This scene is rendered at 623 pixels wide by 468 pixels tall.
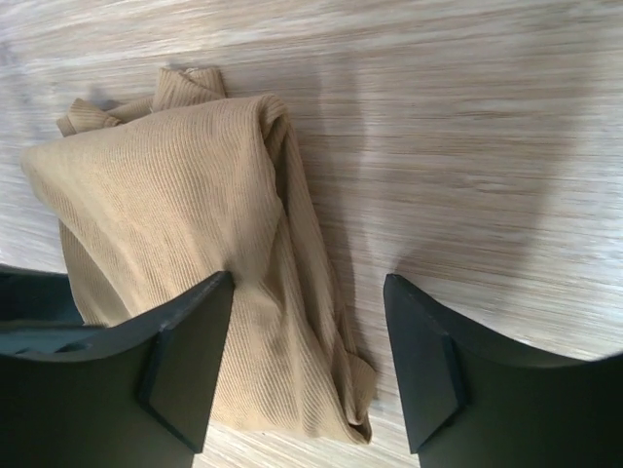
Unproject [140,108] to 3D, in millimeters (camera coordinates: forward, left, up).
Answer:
(179, 82, 59)

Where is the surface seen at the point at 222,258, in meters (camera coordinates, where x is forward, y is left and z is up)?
(0.142, 0.034, -0.009)

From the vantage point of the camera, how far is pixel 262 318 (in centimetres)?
14.8

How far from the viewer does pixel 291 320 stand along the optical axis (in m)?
0.145

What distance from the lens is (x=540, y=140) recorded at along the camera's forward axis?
106 millimetres

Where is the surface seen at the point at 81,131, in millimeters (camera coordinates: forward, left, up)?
(192, 118, 52)

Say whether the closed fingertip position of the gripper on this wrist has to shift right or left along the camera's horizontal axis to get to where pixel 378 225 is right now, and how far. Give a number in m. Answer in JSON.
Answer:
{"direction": "right", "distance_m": 0.027}

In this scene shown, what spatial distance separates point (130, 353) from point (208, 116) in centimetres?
8.2

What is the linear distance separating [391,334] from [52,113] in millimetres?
224

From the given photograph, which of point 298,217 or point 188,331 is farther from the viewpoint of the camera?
point 298,217

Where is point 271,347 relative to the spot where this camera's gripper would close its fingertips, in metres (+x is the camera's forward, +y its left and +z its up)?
(0.003, 0.014, -0.028)

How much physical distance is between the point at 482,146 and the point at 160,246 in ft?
0.410

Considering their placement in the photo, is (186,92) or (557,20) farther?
(186,92)

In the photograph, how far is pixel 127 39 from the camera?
16.7cm

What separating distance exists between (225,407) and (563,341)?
0.144m

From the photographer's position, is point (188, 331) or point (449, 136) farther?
point (449, 136)

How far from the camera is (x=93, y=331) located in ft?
0.600

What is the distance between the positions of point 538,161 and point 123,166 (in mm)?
141

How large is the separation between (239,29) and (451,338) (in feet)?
0.411

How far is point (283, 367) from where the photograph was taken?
15.6cm

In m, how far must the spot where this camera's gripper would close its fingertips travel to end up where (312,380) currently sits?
0.041

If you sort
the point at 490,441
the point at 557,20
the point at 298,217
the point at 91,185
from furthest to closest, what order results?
the point at 91,185 → the point at 298,217 → the point at 557,20 → the point at 490,441

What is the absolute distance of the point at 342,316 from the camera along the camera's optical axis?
6.51 inches

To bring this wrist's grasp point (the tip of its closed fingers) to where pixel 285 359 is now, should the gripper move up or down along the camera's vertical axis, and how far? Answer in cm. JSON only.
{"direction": "down", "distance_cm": 3.3}

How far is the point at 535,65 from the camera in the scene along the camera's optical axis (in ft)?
0.327

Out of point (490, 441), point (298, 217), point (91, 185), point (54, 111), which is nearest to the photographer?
point (490, 441)

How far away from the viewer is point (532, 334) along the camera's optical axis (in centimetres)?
13.1
